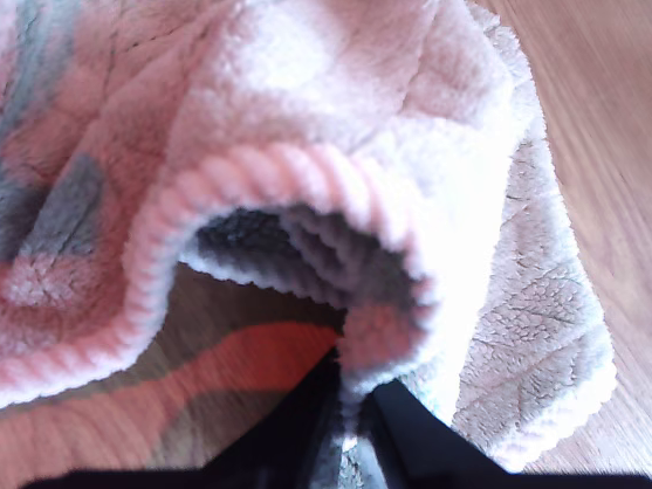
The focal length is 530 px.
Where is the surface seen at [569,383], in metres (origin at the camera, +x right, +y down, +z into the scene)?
(0.075, 0.043, 0.161)

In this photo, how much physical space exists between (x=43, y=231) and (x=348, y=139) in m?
0.09

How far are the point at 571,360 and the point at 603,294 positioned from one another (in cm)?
4.8

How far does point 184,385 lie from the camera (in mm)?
143

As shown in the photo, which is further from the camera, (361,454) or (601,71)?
(601,71)

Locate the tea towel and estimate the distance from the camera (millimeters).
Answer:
[309, 111], 94 millimeters

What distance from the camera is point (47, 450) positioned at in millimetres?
130

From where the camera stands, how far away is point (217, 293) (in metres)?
0.15

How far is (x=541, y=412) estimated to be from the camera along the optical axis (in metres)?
0.16

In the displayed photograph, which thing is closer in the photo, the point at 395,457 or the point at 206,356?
the point at 395,457

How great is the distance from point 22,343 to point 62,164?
0.04 metres

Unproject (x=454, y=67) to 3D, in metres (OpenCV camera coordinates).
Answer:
(0.029, -0.040, 0.120)

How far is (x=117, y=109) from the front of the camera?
137 millimetres

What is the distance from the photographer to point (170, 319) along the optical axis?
0.15 meters

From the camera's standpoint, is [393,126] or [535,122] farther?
[535,122]

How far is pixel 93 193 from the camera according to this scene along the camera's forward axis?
132 millimetres

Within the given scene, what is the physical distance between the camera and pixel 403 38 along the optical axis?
124 millimetres

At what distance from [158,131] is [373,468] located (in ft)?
0.30
